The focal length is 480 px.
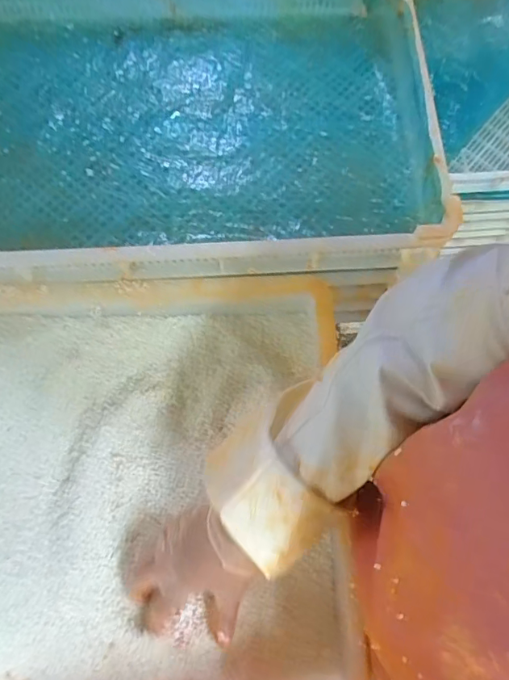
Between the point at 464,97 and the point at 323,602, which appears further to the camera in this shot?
the point at 464,97

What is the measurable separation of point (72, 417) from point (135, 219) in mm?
224

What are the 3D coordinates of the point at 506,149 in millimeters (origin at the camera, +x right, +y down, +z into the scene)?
(520, -375, 1008)

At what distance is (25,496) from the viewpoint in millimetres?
471

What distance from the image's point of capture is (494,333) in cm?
26.0

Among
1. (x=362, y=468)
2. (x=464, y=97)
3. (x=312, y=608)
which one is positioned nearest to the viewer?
(x=362, y=468)

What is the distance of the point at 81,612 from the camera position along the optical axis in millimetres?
413

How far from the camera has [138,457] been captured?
0.50 m

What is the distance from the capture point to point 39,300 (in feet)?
1.75

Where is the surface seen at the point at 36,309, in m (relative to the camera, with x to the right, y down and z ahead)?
(-0.229, -0.024, 0.541)

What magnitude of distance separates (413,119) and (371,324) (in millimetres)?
339

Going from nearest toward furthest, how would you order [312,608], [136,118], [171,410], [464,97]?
[312,608] < [171,410] < [136,118] < [464,97]

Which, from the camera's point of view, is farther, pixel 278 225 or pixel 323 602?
pixel 278 225

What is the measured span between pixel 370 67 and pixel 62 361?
50.6 centimetres

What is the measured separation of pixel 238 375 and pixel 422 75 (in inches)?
14.98

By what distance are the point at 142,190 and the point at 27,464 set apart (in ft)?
1.03

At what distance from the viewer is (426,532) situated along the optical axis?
0.24m

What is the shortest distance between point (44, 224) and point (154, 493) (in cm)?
30.7

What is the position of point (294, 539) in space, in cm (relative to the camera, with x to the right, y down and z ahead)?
(3.2, 15.8, 35.3)

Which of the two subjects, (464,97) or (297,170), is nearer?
(297,170)

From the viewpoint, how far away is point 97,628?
40.6cm

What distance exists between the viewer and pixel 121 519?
46.9cm

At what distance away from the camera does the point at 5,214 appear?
1.838 feet
